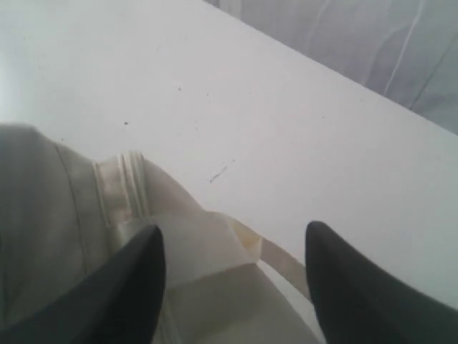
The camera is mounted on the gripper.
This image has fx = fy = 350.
(1) State the lateral offset of the webbing strap with respect to the gripper tips.
Solution: 5.5 cm right
(2) In the hand cam, gripper up or down to aim squarely at the webbing strap?
Solution: down
(3) How far is the webbing strap from me, looking through this camera?
Solution: around 33.3 cm
